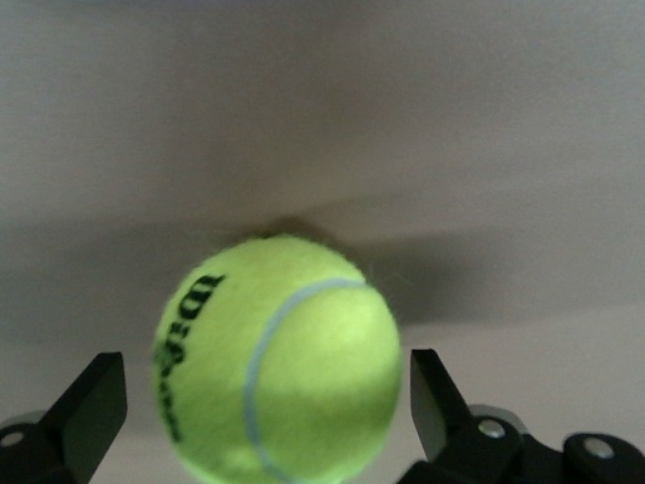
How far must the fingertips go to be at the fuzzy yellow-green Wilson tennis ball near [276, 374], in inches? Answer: 2.0 inches
